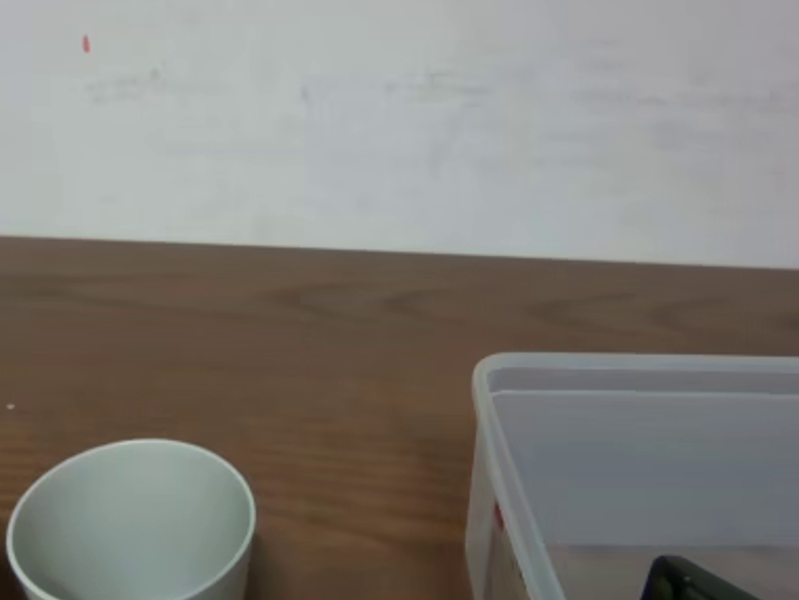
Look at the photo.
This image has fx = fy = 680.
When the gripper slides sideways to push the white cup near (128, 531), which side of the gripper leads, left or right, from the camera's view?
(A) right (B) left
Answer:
(B)
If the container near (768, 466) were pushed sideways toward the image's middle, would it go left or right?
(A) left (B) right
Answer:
(A)
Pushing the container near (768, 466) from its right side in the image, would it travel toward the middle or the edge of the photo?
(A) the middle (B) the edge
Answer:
(A)
